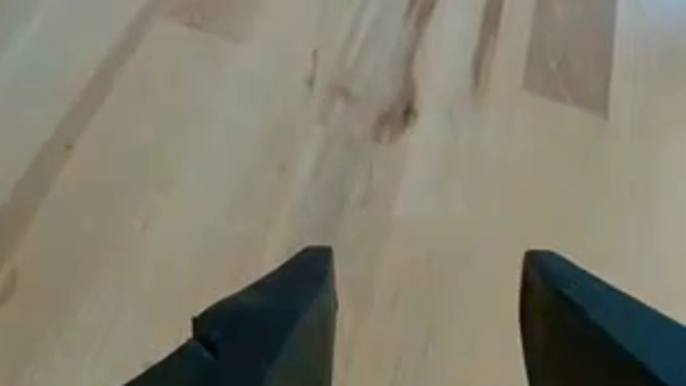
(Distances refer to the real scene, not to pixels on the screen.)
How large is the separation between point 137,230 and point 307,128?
0.086m

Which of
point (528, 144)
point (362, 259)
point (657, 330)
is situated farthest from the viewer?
point (528, 144)

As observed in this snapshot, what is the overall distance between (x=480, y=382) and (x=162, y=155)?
15.4 centimetres

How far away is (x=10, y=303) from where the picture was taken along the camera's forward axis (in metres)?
0.262

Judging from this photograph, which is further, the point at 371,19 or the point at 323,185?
the point at 371,19

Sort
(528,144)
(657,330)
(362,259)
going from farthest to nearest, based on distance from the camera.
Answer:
(528,144) > (362,259) > (657,330)

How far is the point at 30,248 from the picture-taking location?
0.274 m

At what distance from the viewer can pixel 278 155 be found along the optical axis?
1.025ft

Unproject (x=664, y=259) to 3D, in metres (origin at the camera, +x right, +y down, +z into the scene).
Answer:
(0.137, 0.028, 0.315)

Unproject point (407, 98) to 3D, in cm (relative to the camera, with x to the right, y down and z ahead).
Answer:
(3.0, -4.4, 33.9)

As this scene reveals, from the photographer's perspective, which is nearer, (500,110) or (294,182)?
(294,182)

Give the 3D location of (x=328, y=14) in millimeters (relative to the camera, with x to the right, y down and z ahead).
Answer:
(-7, -88, 360)

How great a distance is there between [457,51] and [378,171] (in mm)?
86

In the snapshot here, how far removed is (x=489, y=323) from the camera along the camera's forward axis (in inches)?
11.31

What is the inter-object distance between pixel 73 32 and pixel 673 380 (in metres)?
0.316

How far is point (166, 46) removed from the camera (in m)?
0.333

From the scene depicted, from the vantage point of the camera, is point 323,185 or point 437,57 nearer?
point 323,185

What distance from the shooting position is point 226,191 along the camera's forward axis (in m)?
0.299

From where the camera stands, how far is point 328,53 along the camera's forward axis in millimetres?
347

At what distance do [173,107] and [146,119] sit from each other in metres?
0.013

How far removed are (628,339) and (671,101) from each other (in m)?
0.325

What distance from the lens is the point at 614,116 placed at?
1.163ft

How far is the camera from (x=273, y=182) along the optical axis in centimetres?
30.5
